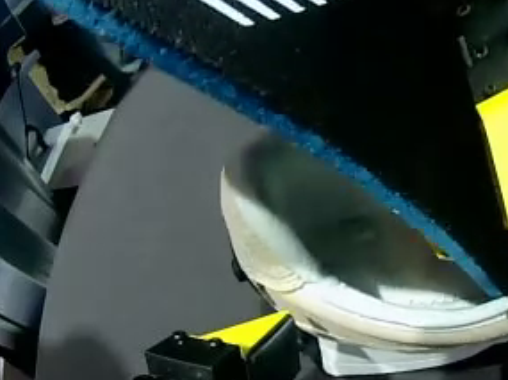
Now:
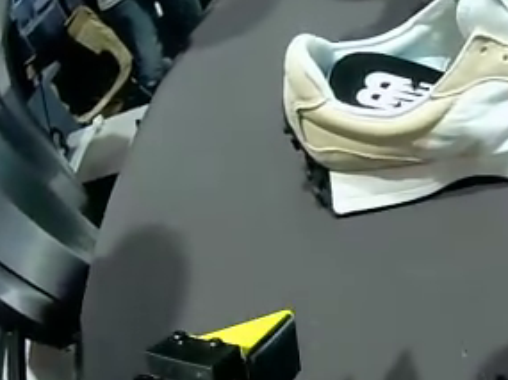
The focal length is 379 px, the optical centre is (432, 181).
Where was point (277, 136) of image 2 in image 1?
hidden
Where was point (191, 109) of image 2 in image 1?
[144, 158]
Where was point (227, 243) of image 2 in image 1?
out of view
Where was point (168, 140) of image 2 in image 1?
[116, 200]
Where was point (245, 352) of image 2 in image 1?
on the gripper
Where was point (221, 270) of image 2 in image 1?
out of view
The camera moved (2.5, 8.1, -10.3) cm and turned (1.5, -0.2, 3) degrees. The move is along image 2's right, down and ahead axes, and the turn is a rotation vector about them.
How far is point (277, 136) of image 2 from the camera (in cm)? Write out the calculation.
Match in image 1: hidden, so can't triangulate
Depth ≈ 32.4 cm
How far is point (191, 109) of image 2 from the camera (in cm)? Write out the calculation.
Match in image 1: (144, 158)
Lens distortion: too large to triangulate
Depth ≈ 36.3 cm
